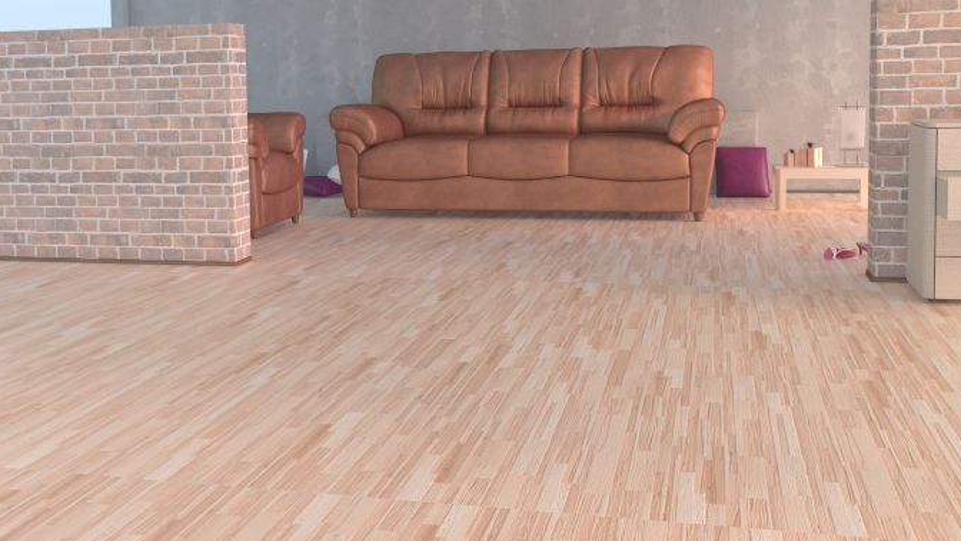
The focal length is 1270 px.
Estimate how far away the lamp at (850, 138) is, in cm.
729.6
